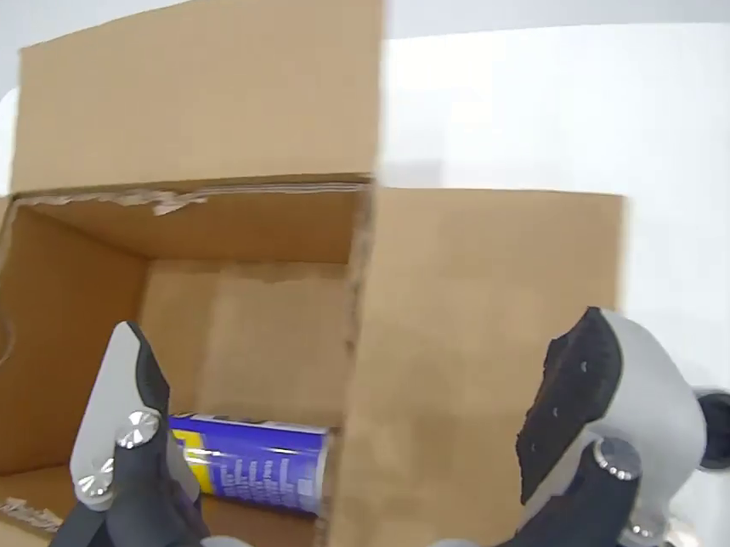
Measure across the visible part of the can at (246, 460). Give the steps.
True span ≈ 5.9 cm
Edges: (240, 502), (252, 423)
Apparent span = √((252 - 240)² + (502 - 423)²) = 80 px
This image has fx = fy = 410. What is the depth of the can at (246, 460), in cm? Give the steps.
Depth = focal length × true span / apparent span = 410 × 5.9 / 80 = 30.2 cm
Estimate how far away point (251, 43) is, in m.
0.248
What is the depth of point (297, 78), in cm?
23.9
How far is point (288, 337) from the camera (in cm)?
38.2
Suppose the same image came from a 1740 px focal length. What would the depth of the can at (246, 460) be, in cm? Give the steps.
Depth = focal length × true span / apparent span = 1740 × 5.9 / 80 = 128.3 cm
